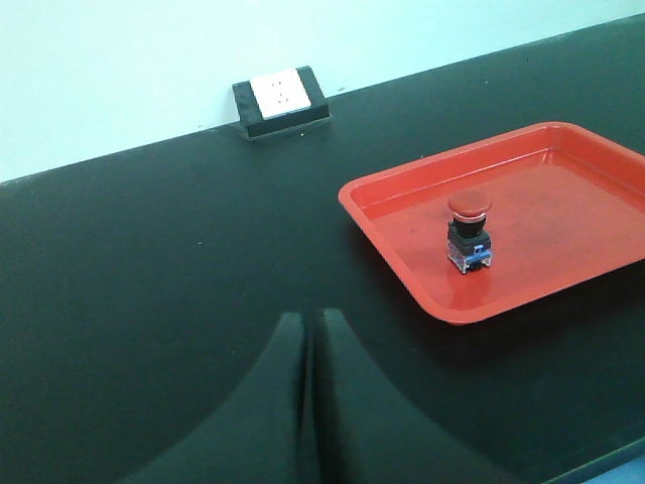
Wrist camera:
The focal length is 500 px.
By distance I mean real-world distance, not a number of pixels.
From the point at [181, 430] to the point at [399, 403] it is 37 cm.
Seen from the camera, the point at [24, 377] lies at a depth of 47 cm.
The z-distance from the camera to the point at [572, 49] is 95 cm.
Looking through the camera, the point at [104, 293] is about 55 cm away.
Of the two, the point at [399, 403] and the point at [181, 430], the farther is the point at [181, 430].
